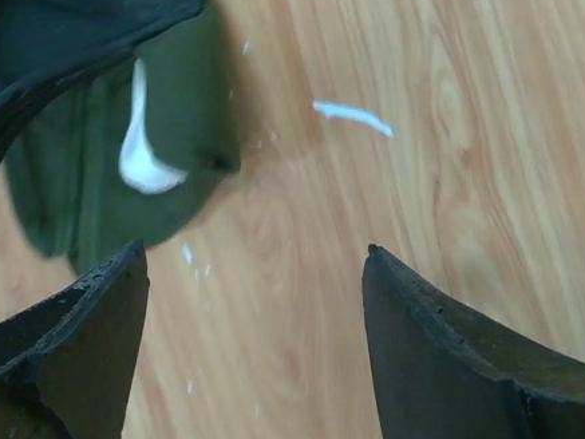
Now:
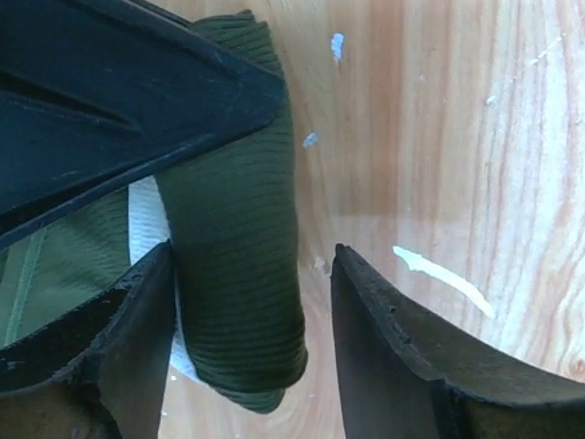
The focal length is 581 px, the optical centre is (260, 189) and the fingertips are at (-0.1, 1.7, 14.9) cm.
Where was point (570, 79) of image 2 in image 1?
out of view
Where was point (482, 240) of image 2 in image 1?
[364, 76]
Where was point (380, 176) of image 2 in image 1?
[291, 56]
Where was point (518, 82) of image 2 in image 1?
out of view
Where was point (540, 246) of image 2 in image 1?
[401, 66]
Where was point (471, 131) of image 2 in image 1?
[332, 2]
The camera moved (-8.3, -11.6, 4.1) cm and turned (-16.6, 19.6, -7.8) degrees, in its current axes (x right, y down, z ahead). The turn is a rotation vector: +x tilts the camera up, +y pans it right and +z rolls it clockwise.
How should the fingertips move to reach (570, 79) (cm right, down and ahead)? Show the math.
Same point in image 1: out of view, so can't triangulate
Depth ≈ 13.6 cm
Right of the camera = (x − centre x) × depth / focal length = (570 − 260) × 13.6 / 581 = 7.3 cm
Down from the camera = (y − centre y) × depth / focal length = (79 − 189) × 13.6 / 581 = -2.6 cm
From the fingertips = (right, down, depth) − fingertips = (7.3, -2.6, 13.6) − (-0.1, 1.7, 14.9) = (7.4, -4.3, -1.3) cm
Is that point where the fingertips would close? no
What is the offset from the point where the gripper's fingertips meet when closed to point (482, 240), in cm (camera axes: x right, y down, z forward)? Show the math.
Same point in image 1: (364, 76)
Lens distortion: small
Without the rotation = (364, 76) rotated by (16.6, -19.6, 7.8) degrees = (191, -111)
Parallax in y = -111 − 240 = -351 px
Pixels from centre = -111 − 189 = -300 px
Depth = (focal length × move down − pixels from centre × move ahead) / parallax = (581 × (-11.6) − (-300) × 4.1) / (-351) = (-6739.6 − (-1230)) / (-351) = -5509.6 / (-351) = 15.7 cm
Right of the camera = (x − centre x) × depth / focal length = (482 − 260) × 15.7 / 581 = 6.0 cm
Down from the camera = (y − centre y) × depth / focal length = (240 − 189) × 15.7 / 581 = 1.4 cm
From the fingertips = (right, down, depth) − fingertips = (6.0, 1.4, 15.7) − (-0.1, 1.7, 14.9) = (6.1, -0.3, 0.8) cm
Is that point where the fingertips would close? no
